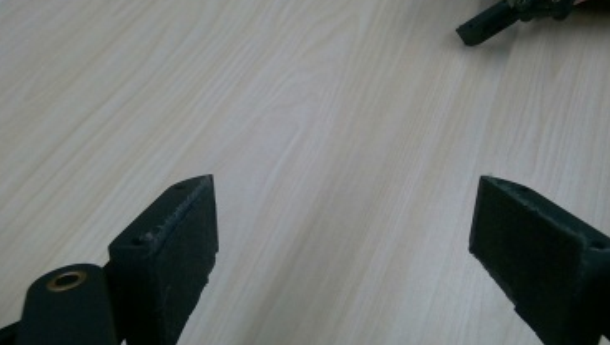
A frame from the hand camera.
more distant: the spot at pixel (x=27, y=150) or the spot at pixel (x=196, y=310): The spot at pixel (x=27, y=150).
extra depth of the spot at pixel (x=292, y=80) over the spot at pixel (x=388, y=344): 3.3 in.
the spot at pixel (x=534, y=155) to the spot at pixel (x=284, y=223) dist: 7.3 in.
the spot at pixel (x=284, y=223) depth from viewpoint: 8.9 in.
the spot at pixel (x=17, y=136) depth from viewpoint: 10.0 in.
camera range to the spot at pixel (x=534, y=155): 9.9 in.
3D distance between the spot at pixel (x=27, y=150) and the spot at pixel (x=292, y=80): 7.5 in.
